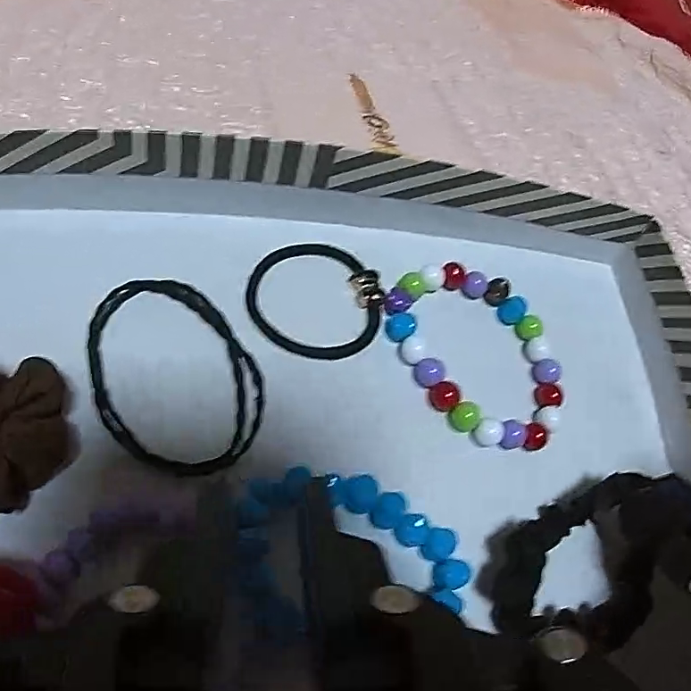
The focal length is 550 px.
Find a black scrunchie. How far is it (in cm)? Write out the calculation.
Position in the image: (245, 369)
Edges: (104, 425), (234, 333)
Size in pixels = √((234 - 104)² + (425 - 333)²) = 159 px
Actual size ≈ 4.8 cm
Depth = focal length × actual size / size in pixels = 550 × 4.8 / 159 = 16.6 cm
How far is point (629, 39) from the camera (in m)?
0.373
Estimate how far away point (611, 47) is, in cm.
35.9
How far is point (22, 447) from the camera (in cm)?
13.1
